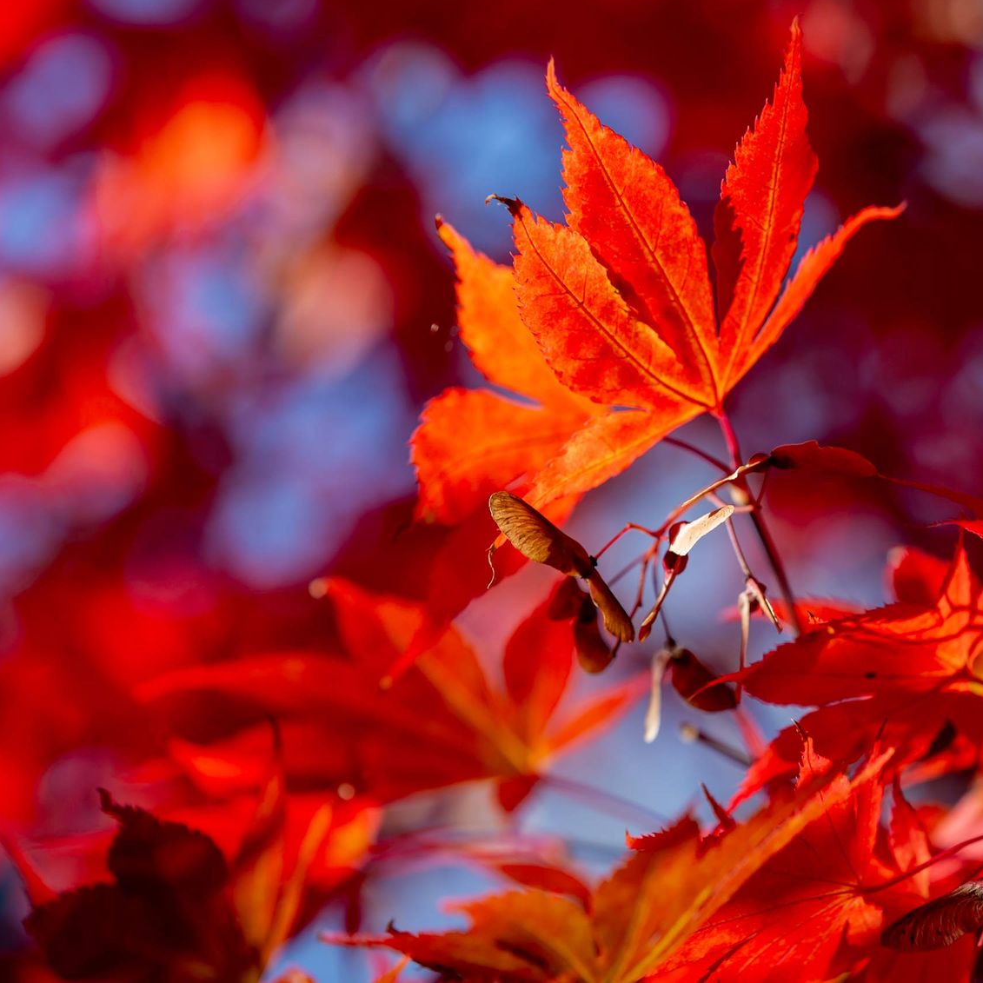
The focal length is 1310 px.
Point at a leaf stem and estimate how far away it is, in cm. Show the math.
Location: (762, 531)
Edges: (720, 412), (798, 634)
Size in the image = √((798 - 720)² + (634 - 412)²) = 235 px
Real size ≈ 3.0 cm
Distance = focal length × real size / size in the image = 1310 × 3.0 / 235 = 16.7 cm
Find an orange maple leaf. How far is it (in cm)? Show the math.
Location: (630, 899)
Edges: (350, 941), (876, 779)
Size in the image = √((876 - 350)² + (941 - 779)²) = 550 px
Real size ≈ 6.3 cm
Distance = focal length × real size / size in the image = 1310 × 6.3 / 550 = 15.0 cm
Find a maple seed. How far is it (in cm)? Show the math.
Location: (558, 554)
Edges: (492, 494), (631, 626)
Size in the image = √((631 - 492)² + (626 - 494)²) = 192 px
Real size ≈ 2.1 cm
Distance = focal length × real size / size in the image = 1310 × 2.1 / 192 = 14.3 cm
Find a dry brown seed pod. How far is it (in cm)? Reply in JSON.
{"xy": [947, 916], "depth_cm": 13.8}
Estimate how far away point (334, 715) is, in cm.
19.8
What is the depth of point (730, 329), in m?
0.159
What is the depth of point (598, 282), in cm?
15.1
